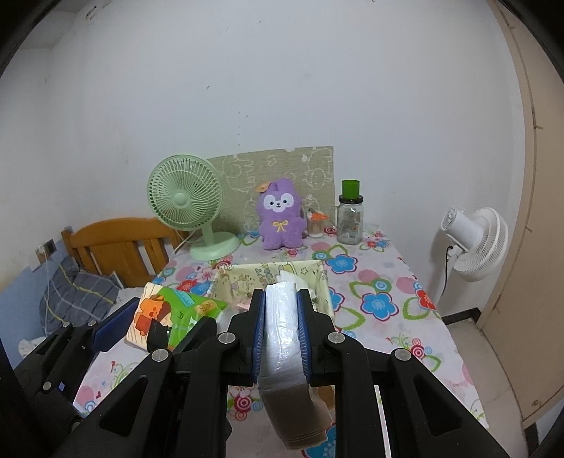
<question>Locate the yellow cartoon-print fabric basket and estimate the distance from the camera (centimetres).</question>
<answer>(243, 278), 41.1 cm</answer>
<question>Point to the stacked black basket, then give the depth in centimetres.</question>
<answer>Not in frame</answer>
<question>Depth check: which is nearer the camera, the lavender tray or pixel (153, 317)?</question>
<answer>Not in this picture</answer>
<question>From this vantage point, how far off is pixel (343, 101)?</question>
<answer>56.2 cm</answer>
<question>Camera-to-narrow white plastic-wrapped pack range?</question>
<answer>10.1 cm</answer>
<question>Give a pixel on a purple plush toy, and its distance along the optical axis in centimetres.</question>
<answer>(282, 218), 62.7 cm</answer>
